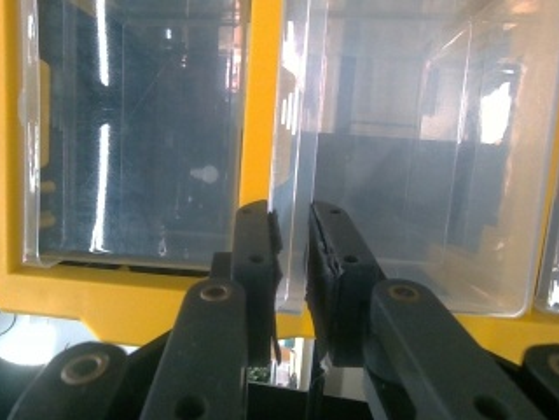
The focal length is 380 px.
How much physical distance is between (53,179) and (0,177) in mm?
17

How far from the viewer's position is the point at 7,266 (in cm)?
13.2

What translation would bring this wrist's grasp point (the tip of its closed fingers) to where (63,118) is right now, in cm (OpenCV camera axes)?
(-8.6, -4.4, 2.9)

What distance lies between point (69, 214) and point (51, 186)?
0.013m

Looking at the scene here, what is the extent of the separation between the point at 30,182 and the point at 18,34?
0.052 m

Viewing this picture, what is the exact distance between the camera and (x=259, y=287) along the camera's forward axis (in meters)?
0.077

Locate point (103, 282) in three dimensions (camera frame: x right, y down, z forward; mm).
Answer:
(-63, 26, 132)

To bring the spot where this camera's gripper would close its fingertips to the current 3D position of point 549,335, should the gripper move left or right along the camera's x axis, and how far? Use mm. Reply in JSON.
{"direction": "right", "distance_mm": 74}

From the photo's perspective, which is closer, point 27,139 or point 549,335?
point 549,335

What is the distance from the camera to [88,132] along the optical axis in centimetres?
14.1

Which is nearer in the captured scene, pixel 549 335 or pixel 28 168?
pixel 549 335

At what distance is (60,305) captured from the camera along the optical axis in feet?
0.436

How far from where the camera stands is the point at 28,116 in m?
0.130

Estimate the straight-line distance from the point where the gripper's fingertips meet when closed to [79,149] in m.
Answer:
0.090

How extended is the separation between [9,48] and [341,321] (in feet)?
0.461

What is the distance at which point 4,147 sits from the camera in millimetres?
128

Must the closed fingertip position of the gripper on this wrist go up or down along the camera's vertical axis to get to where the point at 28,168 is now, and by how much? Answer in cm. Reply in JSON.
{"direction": "up", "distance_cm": 2.3}

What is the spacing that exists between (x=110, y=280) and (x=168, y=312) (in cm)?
3.0

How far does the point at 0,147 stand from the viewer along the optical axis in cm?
12.8

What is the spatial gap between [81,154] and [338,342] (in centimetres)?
12.0

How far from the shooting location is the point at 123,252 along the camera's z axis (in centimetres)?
13.9

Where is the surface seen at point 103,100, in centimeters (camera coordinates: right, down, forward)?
(-6.7, -4.2, 14.1)

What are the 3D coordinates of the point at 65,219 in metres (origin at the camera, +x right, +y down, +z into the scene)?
(-0.084, 0.004, 0.143)

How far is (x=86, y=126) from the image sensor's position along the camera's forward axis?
14.2cm
